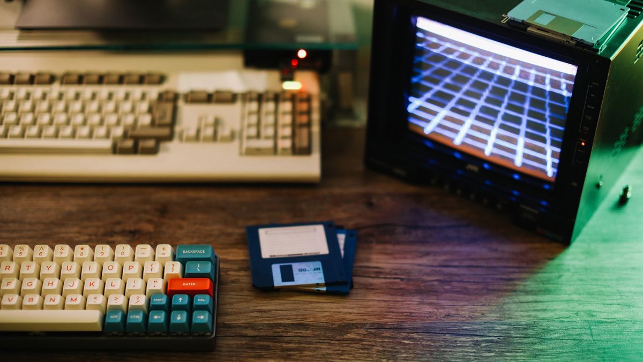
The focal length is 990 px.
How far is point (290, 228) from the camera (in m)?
1.039
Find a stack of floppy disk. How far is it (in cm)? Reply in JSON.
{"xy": [302, 257], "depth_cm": 100.6}
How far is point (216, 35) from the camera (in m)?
1.145
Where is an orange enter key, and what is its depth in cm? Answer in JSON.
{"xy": [189, 286], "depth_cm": 93.1}
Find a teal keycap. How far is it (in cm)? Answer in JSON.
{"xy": [194, 253], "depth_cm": 96.3}
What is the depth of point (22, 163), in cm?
107.9
